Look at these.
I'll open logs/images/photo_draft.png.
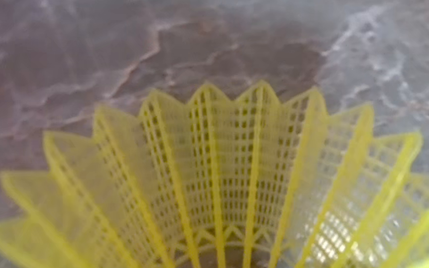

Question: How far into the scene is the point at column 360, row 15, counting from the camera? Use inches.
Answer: 3 inches

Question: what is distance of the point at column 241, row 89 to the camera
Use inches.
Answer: 3 inches

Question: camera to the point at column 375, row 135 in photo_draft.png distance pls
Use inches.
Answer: 3 inches

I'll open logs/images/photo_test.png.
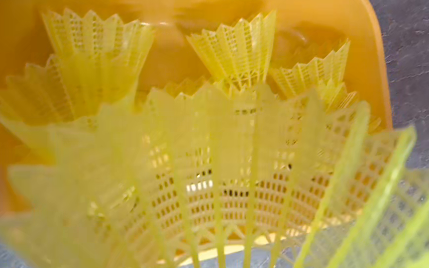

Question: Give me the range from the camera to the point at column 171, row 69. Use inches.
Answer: 10 inches

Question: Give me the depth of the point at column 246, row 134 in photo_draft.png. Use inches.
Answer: 3 inches

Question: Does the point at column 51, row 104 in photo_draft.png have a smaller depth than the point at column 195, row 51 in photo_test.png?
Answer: yes

